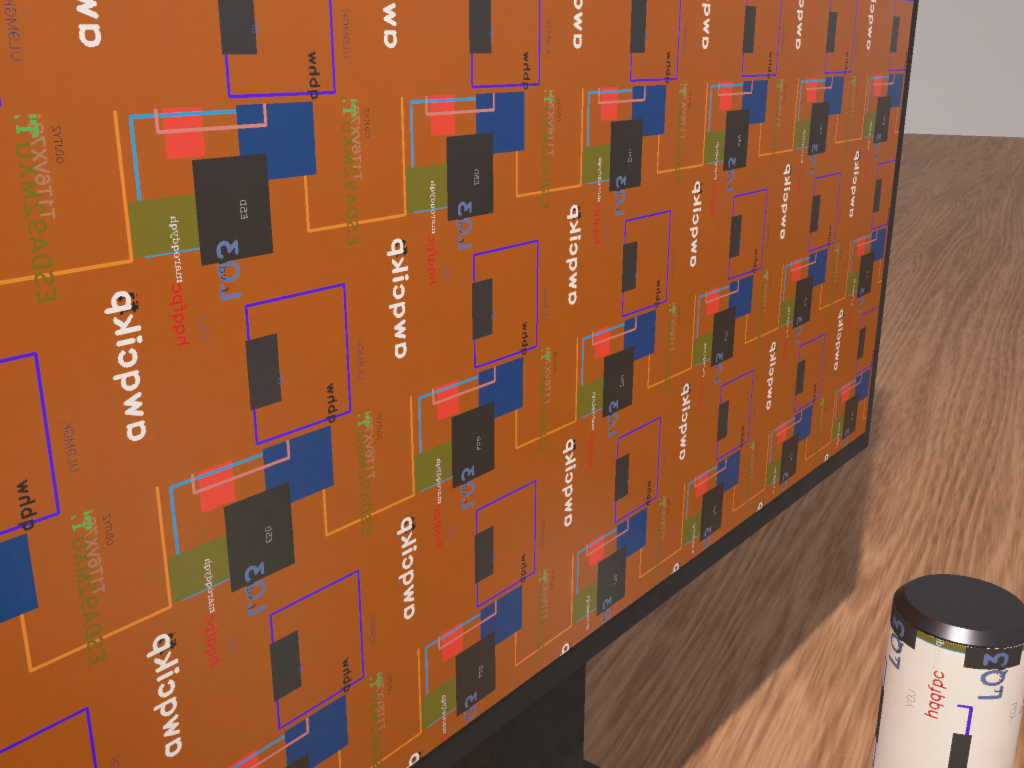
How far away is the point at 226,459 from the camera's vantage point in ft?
0.728

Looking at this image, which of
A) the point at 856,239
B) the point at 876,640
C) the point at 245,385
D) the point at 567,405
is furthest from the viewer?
the point at 876,640

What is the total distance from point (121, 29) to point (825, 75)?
317 mm

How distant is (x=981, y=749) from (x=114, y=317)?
364 millimetres

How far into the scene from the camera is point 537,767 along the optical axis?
370 mm

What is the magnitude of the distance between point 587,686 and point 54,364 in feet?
1.486

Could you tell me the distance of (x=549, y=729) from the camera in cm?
37.1

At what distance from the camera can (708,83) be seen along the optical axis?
351 mm

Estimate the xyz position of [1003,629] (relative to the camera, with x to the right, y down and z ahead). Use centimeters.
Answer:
(18.6, 9.3, 39.2)

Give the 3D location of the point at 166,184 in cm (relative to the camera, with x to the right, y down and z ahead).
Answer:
(-6.6, -3.8, 19.8)

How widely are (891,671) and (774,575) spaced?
0.959 feet

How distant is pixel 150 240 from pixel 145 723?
101mm

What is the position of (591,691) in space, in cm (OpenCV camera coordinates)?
(4.5, 17.2, 58.1)

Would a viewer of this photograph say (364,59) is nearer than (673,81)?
Yes

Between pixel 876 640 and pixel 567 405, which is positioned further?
pixel 876 640

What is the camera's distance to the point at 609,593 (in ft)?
1.201

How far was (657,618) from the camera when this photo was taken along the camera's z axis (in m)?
0.656

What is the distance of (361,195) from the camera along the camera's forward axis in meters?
0.237

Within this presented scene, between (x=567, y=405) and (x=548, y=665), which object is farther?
(x=548, y=665)

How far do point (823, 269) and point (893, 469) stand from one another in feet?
1.583

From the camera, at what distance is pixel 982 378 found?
3.729 ft

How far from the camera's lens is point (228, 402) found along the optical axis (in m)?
0.219

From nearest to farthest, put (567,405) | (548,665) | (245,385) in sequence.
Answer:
(245,385) → (567,405) → (548,665)
